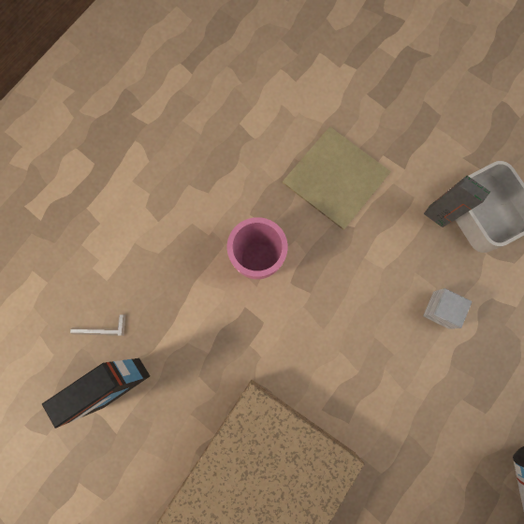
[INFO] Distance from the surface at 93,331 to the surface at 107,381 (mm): 96
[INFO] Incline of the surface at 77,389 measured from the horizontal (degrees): 0
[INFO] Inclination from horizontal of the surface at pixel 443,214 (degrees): 90
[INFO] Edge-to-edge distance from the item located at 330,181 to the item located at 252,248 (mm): 51
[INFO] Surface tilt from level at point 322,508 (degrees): 0
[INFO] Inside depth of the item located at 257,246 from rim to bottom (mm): 47
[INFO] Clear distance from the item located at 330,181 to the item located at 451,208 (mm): 46
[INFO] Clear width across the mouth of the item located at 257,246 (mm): 38
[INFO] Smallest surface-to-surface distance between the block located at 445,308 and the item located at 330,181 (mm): 94
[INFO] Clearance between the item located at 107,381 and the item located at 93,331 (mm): 23
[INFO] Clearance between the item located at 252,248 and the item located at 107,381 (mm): 108
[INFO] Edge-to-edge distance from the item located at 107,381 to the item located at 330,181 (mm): 199
